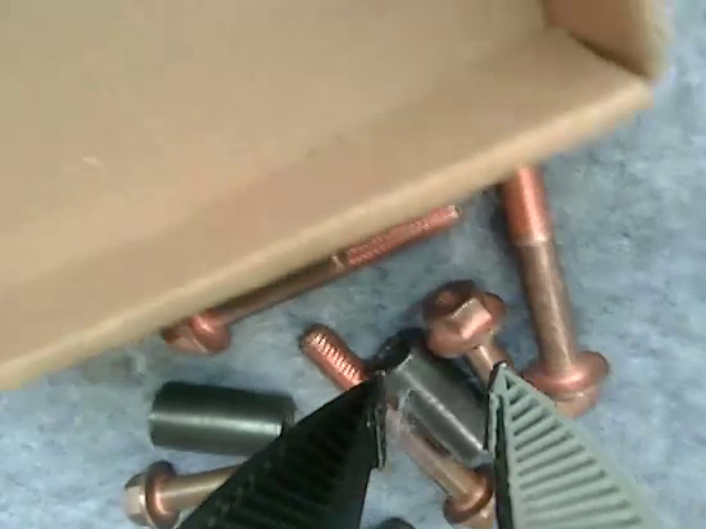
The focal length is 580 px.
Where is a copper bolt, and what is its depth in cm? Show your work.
Location: (203, 333)
Edge pixels: (175, 347), (454, 223)
Size in pixels = √((454 − 175)² + (347 − 223)²) = 305 px
Real size ≈ 7.2 cm
Depth = focal length × real size ÷ size in pixels = 580 × 7.2 ÷ 305 = 13.7 cm
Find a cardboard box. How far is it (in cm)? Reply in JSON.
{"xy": [200, 147], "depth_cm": 12.7}
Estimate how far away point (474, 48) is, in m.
0.11
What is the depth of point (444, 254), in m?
0.14
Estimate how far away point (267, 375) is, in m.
0.16
